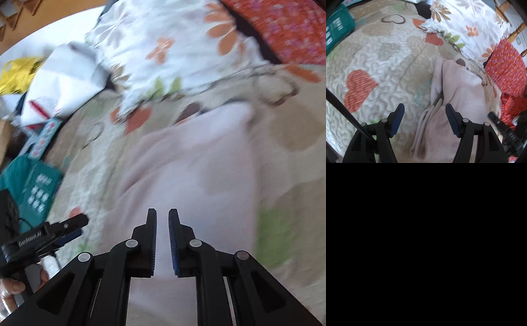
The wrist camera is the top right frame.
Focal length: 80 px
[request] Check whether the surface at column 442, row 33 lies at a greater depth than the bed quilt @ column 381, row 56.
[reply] Yes
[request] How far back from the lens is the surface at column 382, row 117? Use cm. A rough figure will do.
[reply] About 12cm
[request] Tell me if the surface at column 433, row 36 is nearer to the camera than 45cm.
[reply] Yes
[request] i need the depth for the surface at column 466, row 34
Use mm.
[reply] About 282mm
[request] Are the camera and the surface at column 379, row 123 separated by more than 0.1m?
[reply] No
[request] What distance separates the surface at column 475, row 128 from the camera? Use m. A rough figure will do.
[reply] About 0.06m
